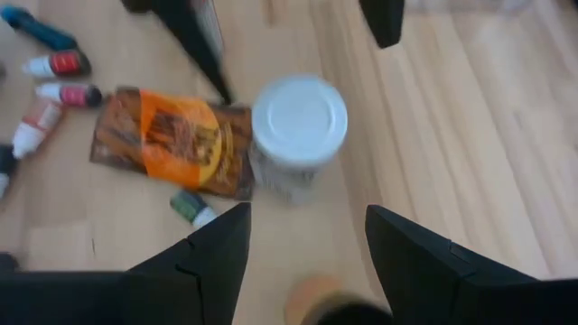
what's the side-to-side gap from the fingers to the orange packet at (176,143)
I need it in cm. 9.7 cm to the left
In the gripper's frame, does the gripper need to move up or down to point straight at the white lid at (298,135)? up
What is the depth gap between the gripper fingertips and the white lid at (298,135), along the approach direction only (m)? about 0.034 m
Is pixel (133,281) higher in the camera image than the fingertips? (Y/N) N
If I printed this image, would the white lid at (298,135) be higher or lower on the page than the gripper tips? higher
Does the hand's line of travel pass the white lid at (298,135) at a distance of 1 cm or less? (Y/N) N
